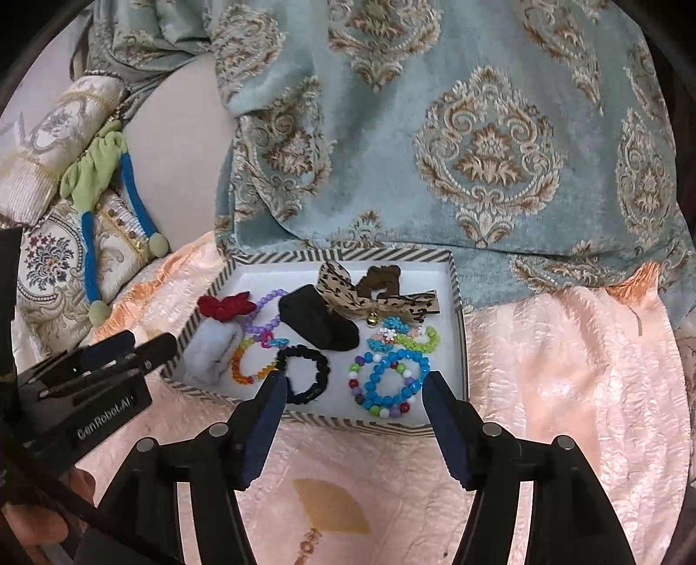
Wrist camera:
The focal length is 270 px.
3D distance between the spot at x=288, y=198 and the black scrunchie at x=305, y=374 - 293 millimeters
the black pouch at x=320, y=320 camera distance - 274 millimeters
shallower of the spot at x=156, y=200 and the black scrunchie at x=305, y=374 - the black scrunchie at x=305, y=374
